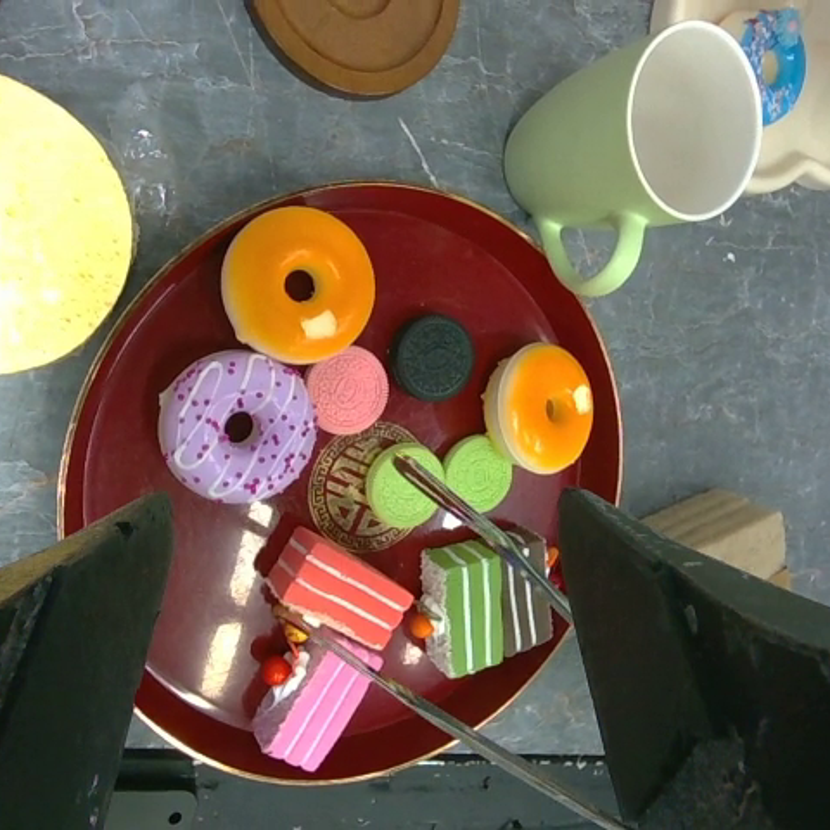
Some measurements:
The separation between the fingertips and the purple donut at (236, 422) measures 17.0 cm.
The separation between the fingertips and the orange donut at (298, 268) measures 16.9 cm.
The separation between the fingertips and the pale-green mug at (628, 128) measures 21.3 cm.
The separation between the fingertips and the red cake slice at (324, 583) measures 18.2 cm.
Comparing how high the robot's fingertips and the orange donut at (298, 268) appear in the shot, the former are lower.
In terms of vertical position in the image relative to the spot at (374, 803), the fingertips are further up.
